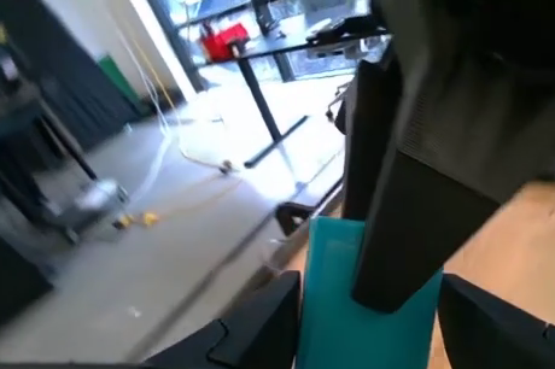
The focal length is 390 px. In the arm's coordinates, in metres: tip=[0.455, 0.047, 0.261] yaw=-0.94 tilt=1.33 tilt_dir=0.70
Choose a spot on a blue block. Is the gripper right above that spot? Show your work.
Blue block: at (364, 347)
Spot straight below the gripper: (367, 289)
Error right in the image ≈ -0.002 m
Error up in the image ≈ -0.017 m
Image right, in the arm's axes = (cos(yaw), sin(yaw)) = (cos(-0.94), sin(-0.94)) = (0.590, -0.808)
Image up, in the arm's axes = (-sin(yaw), cos(yaw)) = (0.808, 0.590)
Move = error right · image right + error up · image up = -0.002 · (0.590, -0.808) + (-0.017) · (0.808, 0.590) = (-0.015, -0.008) m
Goal = tip + move = (0.455, 0.047) + (-0.015, -0.008) = (0.440, 0.039) m
Distance to move = √((-0.015)² + (-0.008)²) = 0.017 m
Lined up (within 0.02 m)? 0.017 < 0.02, so yes
